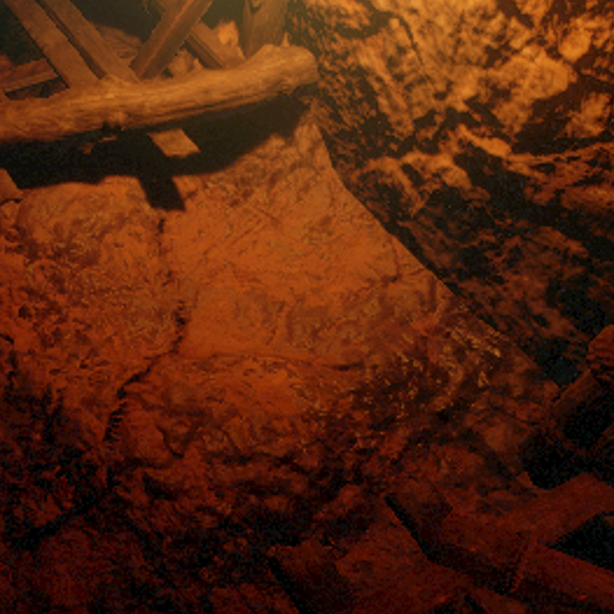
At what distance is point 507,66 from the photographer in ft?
14.9

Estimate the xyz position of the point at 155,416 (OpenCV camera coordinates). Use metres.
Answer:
(-0.84, 0.62, 4.01)

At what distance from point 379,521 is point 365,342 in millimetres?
1357

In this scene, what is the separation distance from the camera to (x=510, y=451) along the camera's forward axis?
4.56 metres

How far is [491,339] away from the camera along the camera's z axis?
16.9 feet

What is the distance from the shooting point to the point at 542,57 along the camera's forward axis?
4.33 meters

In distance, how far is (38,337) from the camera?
444cm

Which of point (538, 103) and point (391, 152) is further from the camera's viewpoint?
point (391, 152)

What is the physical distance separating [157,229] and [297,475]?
2.17 meters

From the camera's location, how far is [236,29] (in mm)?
6061

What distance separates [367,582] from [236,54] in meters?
4.01

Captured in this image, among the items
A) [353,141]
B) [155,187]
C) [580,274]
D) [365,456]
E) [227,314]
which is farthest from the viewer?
[353,141]

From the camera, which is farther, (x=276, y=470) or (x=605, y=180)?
(x=605, y=180)

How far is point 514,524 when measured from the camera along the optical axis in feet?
11.1

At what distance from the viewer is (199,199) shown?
5.72 m

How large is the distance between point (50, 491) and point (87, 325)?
1.23m

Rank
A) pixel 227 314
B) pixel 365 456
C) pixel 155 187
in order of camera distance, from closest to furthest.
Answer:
pixel 365 456, pixel 227 314, pixel 155 187

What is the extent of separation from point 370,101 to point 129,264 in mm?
2044

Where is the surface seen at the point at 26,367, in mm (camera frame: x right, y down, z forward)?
(-1673, 365, 4256)

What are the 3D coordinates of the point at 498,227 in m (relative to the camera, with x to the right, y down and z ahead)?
(1.13, -0.43, 5.00)

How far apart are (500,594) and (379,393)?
1701mm

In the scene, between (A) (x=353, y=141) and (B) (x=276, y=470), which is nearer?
(B) (x=276, y=470)

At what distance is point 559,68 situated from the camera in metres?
4.26
